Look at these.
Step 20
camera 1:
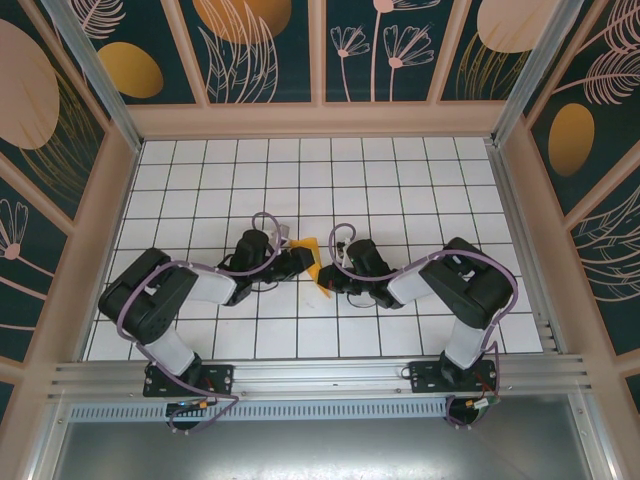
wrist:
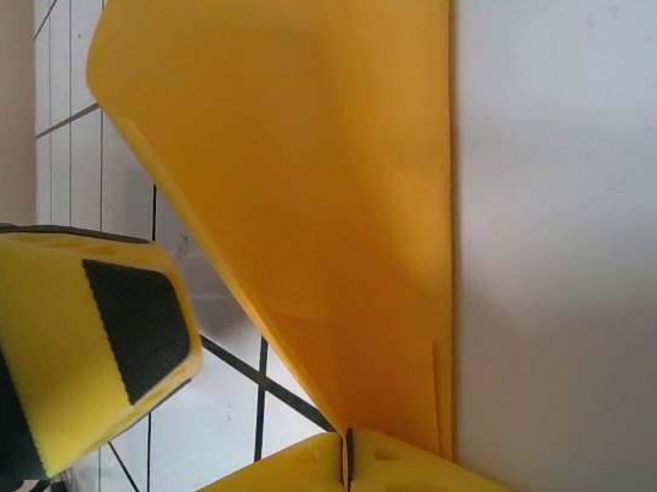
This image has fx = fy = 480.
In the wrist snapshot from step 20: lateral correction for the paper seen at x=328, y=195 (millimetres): 4 to the left
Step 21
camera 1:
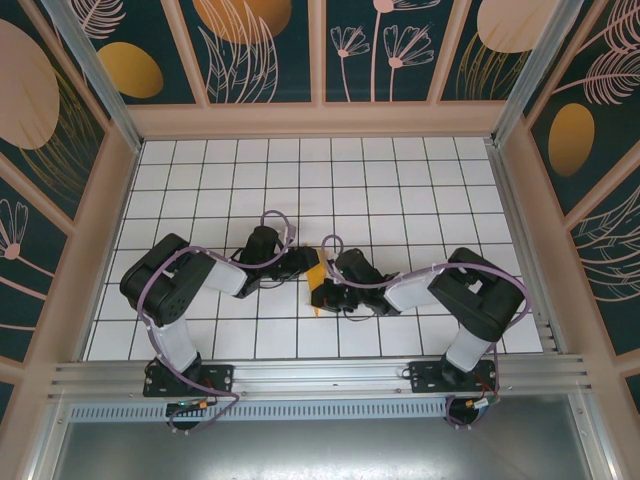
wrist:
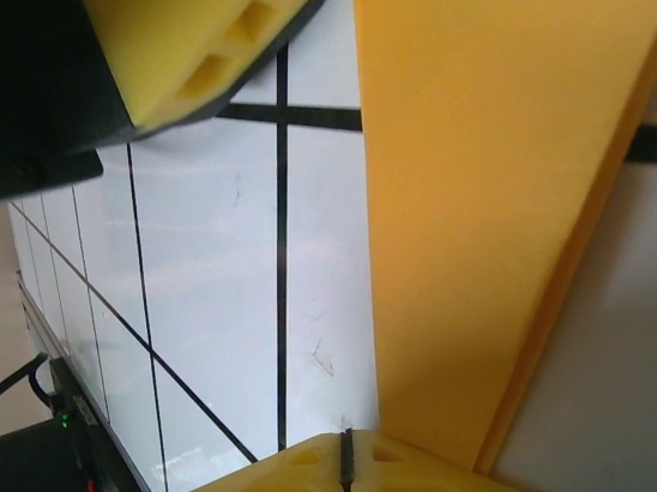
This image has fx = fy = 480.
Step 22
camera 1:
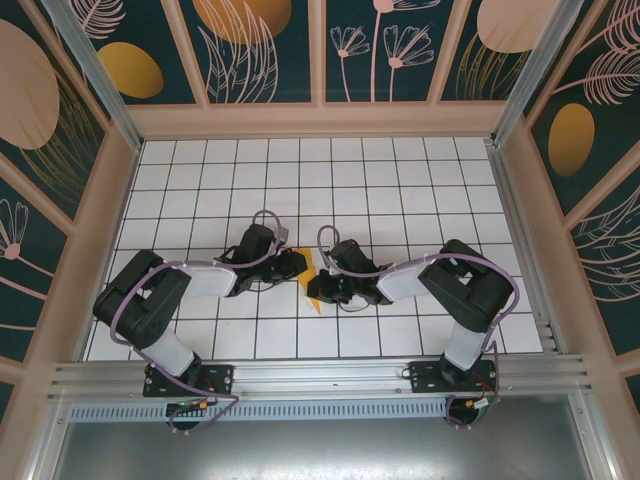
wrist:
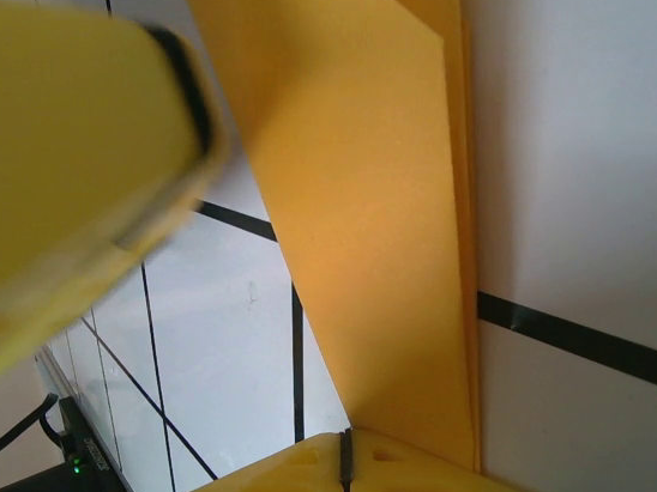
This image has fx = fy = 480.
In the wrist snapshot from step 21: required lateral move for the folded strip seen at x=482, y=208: right
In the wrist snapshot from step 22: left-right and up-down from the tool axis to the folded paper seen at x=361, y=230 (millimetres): 1 to the right / 48 up
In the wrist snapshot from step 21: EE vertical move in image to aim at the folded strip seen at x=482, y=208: up
